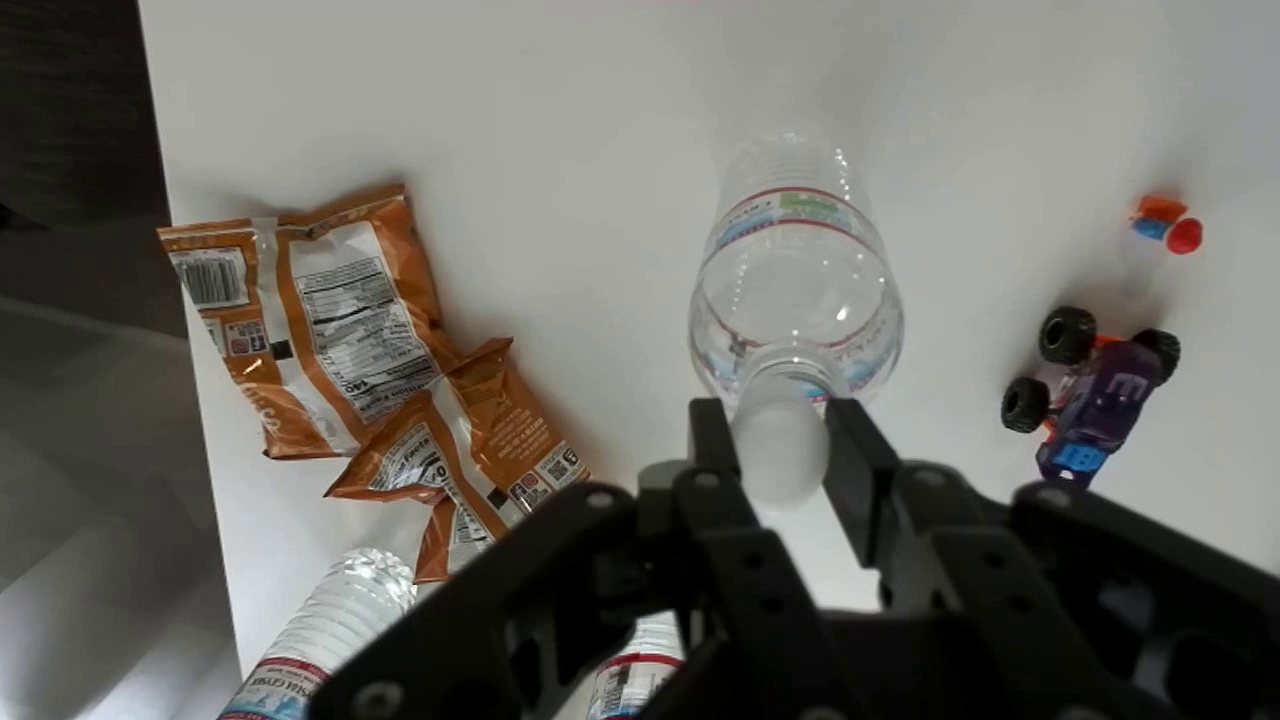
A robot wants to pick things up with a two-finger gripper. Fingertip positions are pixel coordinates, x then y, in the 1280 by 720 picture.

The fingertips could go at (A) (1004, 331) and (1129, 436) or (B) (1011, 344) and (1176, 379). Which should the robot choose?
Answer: A

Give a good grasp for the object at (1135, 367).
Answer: [[989, 345], [1151, 421]]

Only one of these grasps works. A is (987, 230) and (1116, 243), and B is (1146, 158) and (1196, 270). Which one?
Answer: B

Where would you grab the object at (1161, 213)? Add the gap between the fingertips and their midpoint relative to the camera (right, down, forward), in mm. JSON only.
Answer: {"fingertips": [[1151, 261], [1170, 183]], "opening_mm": 34, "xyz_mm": [223, -60, 317]}

